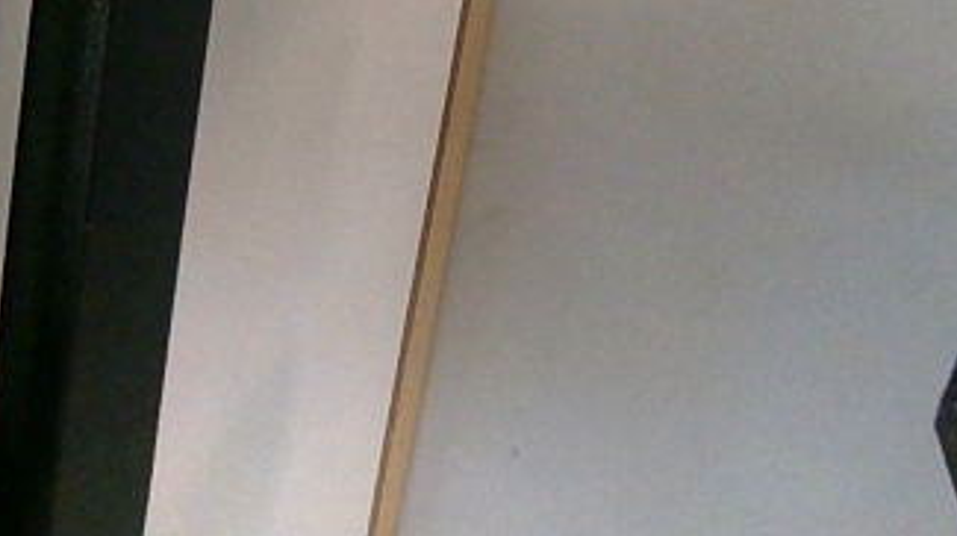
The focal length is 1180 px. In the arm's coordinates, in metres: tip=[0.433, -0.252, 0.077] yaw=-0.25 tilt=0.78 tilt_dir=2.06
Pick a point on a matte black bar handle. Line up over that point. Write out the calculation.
Matte black bar handle: pixel (128, 45)
Going straight down, the gripper lands at: (777, 317)
Offset right in the image ≈ -0.002 m
Offset up in the image ≈ 0.028 m
Image right, in the arm's axes = (cos(yaw), sin(yaw)) = (cos(-0.25), sin(-0.25)) = (0.969, -0.247)
Image up, in the arm's axes = (-sin(yaw), cos(yaw)) = (0.247, 0.969)
Move = offset right · image right + offset up · image up = -0.002 · (0.969, -0.247) + 0.028 · (0.247, 0.969) = (0.005, 0.028) m
Goal = tip + move = (0.433, -0.252) + (0.005, 0.028) = (0.438, -0.224) m
Length of the move = √(0.005² + 0.028²) = 0.028 m
Lined up before moving (within 0.02 m)? 0.028 ≥ 0.02, so no
